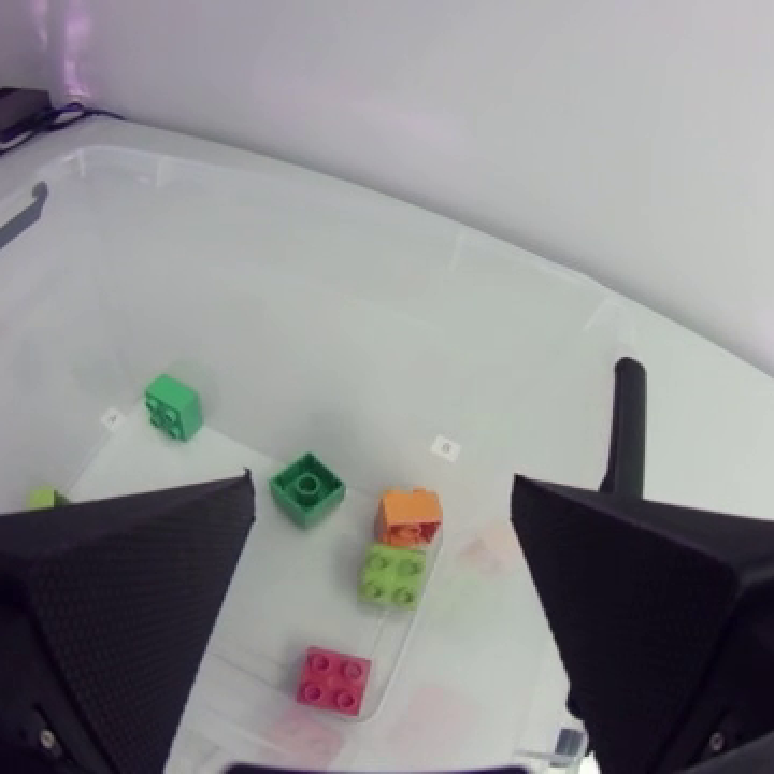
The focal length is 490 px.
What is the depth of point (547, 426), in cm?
18.8
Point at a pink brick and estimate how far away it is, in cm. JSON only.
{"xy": [334, 678], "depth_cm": 20.0}
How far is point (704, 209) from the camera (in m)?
0.380
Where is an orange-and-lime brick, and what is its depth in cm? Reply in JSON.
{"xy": [407, 536], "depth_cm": 25.8}
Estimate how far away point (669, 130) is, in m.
0.352
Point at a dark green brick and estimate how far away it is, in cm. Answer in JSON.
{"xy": [306, 489], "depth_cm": 27.6}
